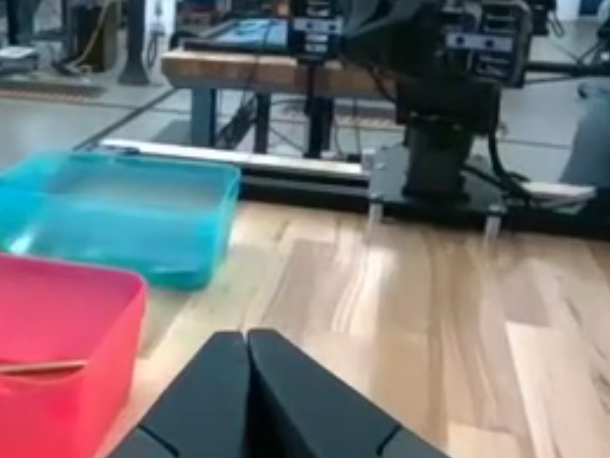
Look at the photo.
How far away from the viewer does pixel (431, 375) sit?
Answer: Around 19.0 in
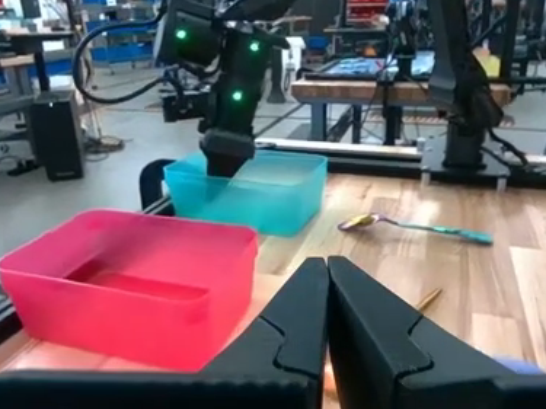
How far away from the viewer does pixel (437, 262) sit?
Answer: Around 19.1 in
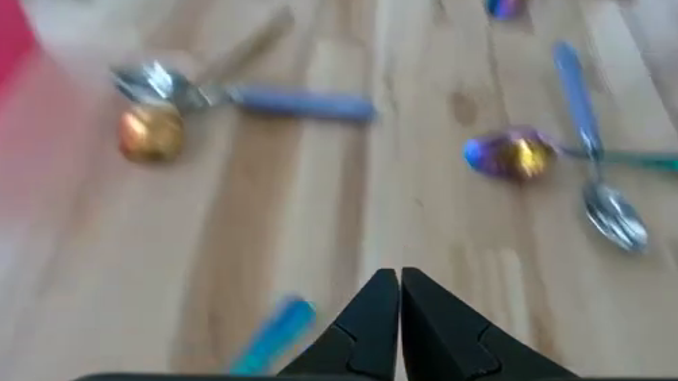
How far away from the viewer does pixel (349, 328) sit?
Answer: Around 2.8 in
